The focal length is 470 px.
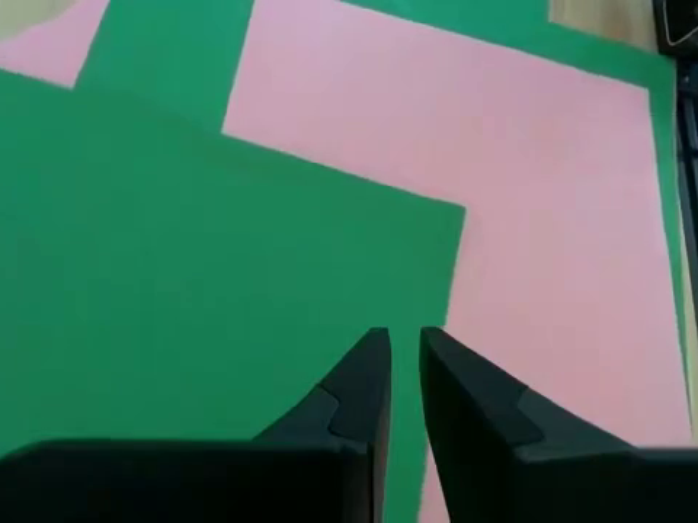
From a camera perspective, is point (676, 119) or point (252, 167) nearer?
point (252, 167)

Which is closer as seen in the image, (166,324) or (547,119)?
(166,324)

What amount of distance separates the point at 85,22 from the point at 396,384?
219 millimetres

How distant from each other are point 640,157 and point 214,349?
25.4cm

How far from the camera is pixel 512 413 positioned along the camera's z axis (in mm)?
63

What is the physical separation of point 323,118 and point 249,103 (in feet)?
0.119

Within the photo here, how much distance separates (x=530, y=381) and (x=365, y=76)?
172 millimetres

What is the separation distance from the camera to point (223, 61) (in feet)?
0.756

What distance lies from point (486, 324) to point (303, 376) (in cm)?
8.8

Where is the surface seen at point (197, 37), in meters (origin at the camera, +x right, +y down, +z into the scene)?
(-0.075, -0.111, 0.232)

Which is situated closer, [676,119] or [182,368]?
[182,368]

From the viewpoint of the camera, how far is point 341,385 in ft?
0.237

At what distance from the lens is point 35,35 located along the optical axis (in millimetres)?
212

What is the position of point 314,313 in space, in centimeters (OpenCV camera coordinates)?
(-1.4, 2.2, 19.9)

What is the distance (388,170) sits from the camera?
23.2cm

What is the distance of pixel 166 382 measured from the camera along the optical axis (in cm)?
17.7

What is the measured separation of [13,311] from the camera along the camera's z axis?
17.3 cm

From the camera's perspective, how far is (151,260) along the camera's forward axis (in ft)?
0.627

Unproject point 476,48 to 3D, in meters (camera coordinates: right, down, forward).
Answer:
(0.073, -0.122, 0.271)

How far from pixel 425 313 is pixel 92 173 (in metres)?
0.155

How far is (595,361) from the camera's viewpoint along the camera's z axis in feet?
0.727
